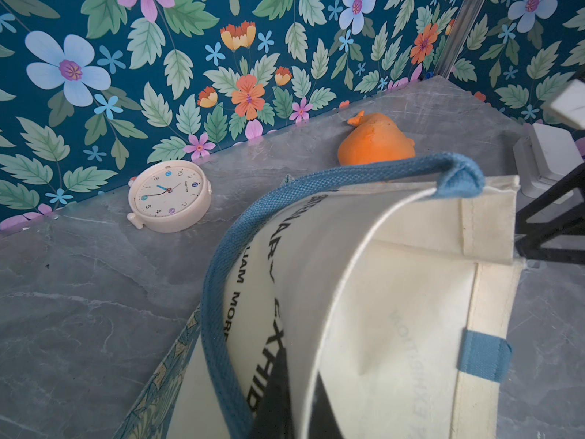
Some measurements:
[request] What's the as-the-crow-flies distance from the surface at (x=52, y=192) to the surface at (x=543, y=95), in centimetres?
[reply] 103.0 cm
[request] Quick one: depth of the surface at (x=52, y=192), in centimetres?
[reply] 43.6 cm
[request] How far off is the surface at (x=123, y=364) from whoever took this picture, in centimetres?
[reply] 31.0 cm
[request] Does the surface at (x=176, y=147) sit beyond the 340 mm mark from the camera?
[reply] yes
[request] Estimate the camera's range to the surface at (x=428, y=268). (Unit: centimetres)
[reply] 20.1 cm
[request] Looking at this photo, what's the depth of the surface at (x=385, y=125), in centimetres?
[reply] 41.1 cm
